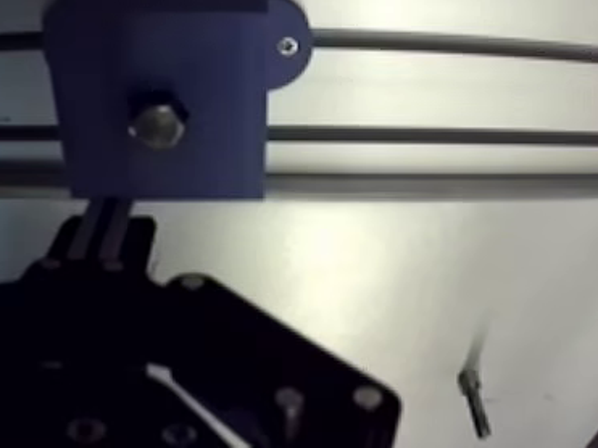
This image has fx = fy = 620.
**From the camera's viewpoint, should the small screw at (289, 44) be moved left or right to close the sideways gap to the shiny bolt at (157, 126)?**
left

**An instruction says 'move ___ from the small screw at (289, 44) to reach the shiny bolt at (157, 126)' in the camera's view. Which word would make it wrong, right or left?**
right

